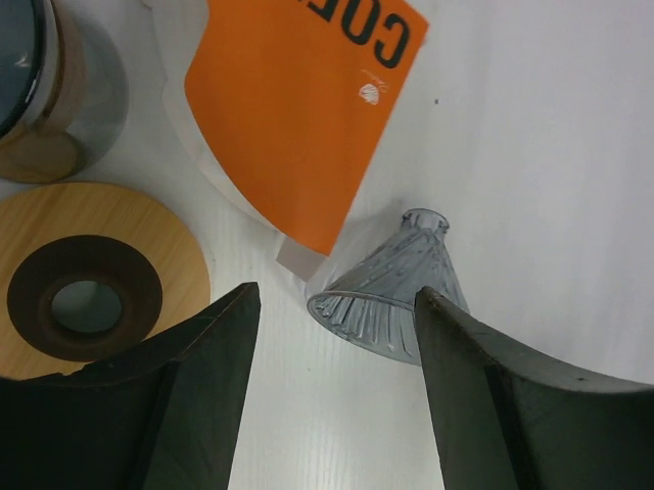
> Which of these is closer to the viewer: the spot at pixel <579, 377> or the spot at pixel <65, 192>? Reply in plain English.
The spot at pixel <579, 377> is in front.
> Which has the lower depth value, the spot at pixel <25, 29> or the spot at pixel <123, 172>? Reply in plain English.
The spot at pixel <25, 29> is closer to the camera.
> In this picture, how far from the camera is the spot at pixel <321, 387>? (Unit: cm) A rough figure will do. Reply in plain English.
29 cm or so.
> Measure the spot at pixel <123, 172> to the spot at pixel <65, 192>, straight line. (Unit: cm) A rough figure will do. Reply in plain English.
Roughly 3 cm in a straight line.
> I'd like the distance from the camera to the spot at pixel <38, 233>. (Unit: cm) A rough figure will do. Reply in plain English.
19 cm from the camera.
